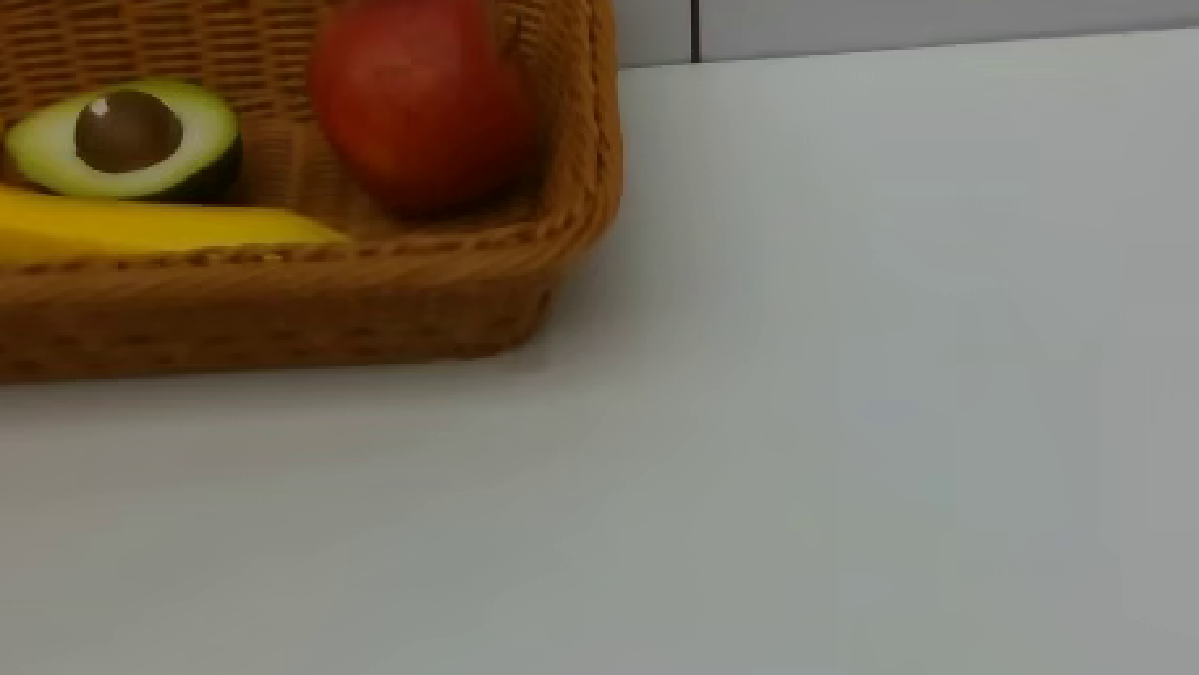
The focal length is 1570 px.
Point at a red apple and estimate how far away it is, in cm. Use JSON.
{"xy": [420, 98], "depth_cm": 53.2}
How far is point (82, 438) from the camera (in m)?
0.528
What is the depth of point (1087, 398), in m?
0.517
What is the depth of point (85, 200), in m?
0.545
